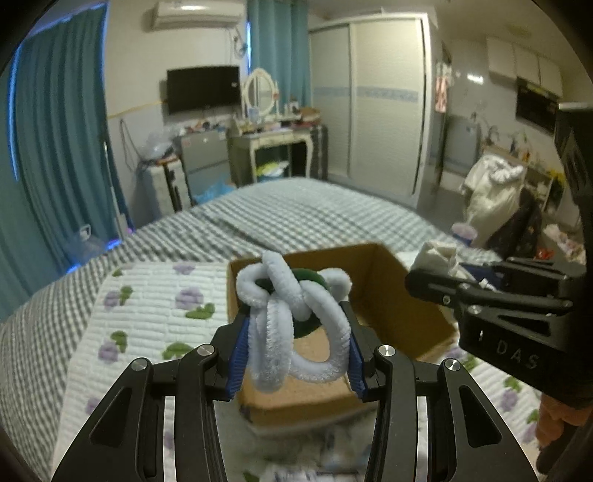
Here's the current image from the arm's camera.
How far away from the viewer does pixel (366, 374) sit? Answer: 69 mm.
From where the camera sits, does pixel (253, 220) lie nearer than pixel (178, 297)? Answer: No.
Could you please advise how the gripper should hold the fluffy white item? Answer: Keep a gentle but steady grip on both sides so the soft loops are not crushed or dropped.
Which is further off, the white quilted mat @ (155, 307) or pixel (262, 144)? Answer: Pixel (262, 144).
Compute the norm of the vector from pixel (418, 375) to the white quilted mat @ (155, 307). Answer: 362 mm.
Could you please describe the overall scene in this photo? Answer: A black gripper holds a fluffy white looped item in front of an open cardboard box on a bed. The bed has a checked cover and a quilted floral mat on it. Behind it are teal curtains, a wall-mounted screen, a dressing table with an oval mirror, and a large sliding-door wardrobe.
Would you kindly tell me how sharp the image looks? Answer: Somewhat soft and hazy
